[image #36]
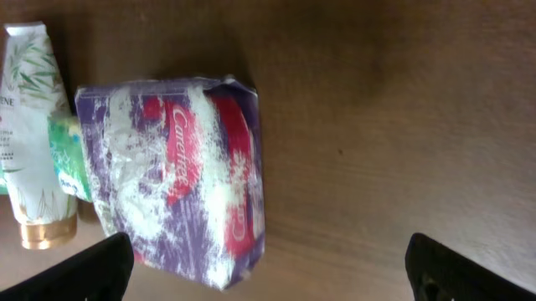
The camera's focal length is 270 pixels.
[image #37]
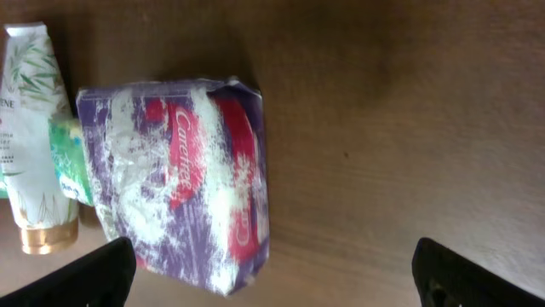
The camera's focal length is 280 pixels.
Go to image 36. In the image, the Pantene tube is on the left.
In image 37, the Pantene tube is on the left.
